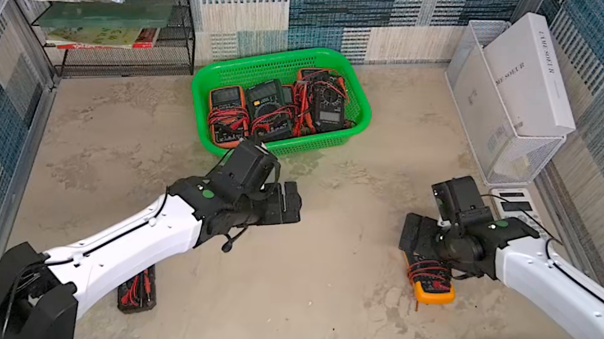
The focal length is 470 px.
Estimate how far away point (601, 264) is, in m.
0.919
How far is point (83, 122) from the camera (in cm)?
113.9
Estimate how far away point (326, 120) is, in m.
0.984
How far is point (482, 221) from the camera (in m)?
0.689
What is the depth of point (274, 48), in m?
1.223
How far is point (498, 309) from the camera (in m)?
0.851
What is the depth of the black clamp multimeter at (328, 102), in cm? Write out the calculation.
True size ≈ 11.5 cm
Edge pixels: (328, 75), (328, 128)
Size in pixels = 128 - 75 = 53 px
Depth = focal length · true size / size in pixels = 470 · 11.5 / 53 = 102.0 cm
